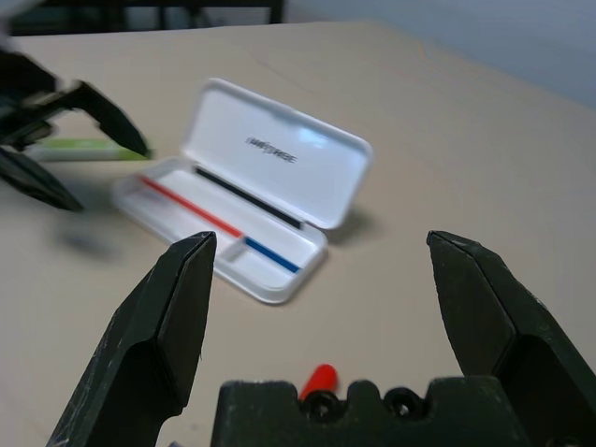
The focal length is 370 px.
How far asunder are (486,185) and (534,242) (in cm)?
10.3

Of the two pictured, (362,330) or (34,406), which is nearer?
(34,406)

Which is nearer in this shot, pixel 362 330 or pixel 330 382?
pixel 330 382

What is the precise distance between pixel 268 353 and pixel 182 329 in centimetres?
17.2

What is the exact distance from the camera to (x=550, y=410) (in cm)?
7.1

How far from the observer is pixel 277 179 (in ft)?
1.146

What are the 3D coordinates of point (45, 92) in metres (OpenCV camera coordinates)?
(-0.203, -0.106, 0.290)

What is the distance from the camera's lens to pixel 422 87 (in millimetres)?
729

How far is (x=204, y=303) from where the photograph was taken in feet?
0.343

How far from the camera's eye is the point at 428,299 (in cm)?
30.8

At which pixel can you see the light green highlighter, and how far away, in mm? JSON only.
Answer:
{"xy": [83, 148], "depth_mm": 378}

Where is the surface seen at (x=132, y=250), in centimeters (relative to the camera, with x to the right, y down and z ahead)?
(-13.3, 2.1, 29.3)

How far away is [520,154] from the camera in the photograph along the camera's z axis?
566mm

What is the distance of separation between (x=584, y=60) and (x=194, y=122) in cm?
85.3

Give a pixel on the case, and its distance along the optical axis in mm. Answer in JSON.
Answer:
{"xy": [252, 195], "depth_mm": 359}

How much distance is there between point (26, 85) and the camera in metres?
0.281

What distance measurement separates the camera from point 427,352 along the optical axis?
0.269 metres

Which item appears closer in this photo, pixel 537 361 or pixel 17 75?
pixel 537 361

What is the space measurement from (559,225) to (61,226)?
517mm
